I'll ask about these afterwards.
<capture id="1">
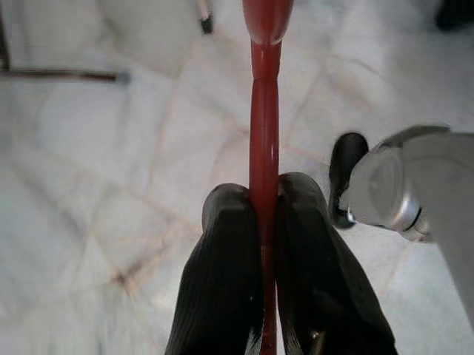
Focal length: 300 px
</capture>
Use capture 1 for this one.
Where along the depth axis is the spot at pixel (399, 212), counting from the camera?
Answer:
About 0.246m.
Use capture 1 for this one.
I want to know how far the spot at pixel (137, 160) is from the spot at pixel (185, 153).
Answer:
About 0.116m.
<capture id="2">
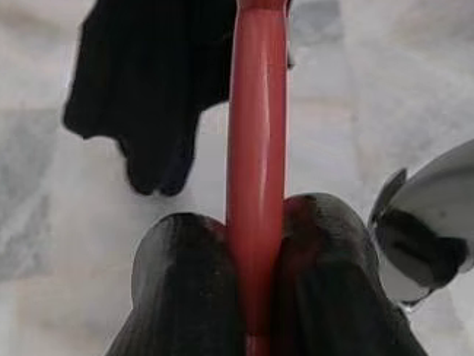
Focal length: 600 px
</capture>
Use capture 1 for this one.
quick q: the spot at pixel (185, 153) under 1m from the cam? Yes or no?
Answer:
Yes.
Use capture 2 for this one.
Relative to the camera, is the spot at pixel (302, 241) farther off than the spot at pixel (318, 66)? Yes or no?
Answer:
No.
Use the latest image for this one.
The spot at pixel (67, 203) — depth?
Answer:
About 0.804m.
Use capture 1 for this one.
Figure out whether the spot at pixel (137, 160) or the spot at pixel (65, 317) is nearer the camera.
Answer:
The spot at pixel (137, 160).
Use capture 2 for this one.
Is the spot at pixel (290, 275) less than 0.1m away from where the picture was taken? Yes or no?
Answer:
Yes.
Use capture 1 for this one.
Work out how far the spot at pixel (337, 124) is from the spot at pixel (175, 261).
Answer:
About 0.458m.
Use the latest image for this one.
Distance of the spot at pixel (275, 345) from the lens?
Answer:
About 0.078m.
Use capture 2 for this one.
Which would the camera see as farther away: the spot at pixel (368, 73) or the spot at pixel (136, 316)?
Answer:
The spot at pixel (368, 73).
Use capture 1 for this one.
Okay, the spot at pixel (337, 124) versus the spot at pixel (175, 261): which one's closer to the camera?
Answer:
The spot at pixel (337, 124).
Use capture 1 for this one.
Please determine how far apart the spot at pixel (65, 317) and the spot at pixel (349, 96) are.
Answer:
About 0.873m.
